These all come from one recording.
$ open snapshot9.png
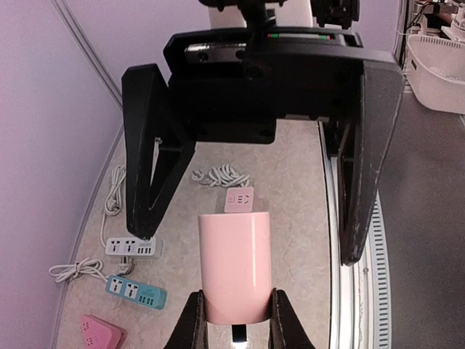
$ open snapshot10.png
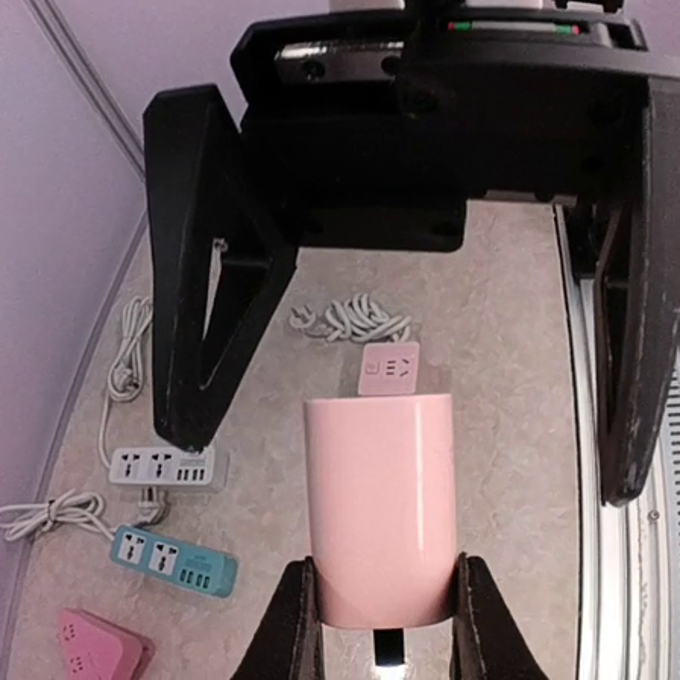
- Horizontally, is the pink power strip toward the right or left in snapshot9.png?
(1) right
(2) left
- 2
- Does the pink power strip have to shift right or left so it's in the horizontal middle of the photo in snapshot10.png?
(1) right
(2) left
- 1
